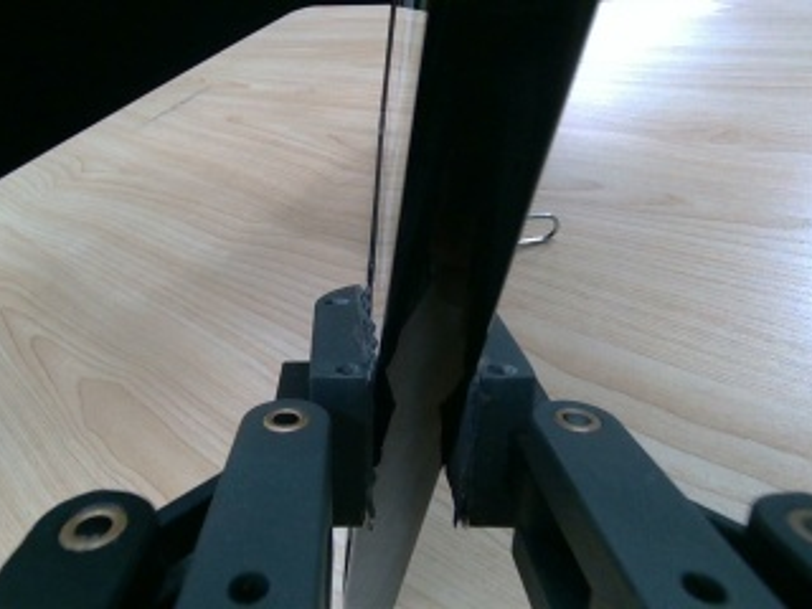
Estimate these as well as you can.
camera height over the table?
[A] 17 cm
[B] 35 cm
A
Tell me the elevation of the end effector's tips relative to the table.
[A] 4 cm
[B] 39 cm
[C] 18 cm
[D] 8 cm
D
